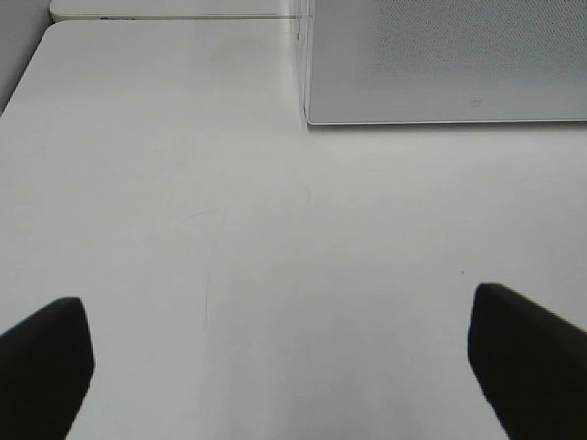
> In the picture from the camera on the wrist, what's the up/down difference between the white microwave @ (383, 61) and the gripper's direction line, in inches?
1.7 inches up
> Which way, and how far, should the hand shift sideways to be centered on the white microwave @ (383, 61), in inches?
4.1 inches right
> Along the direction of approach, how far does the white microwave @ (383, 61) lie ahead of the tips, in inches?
15.6 inches
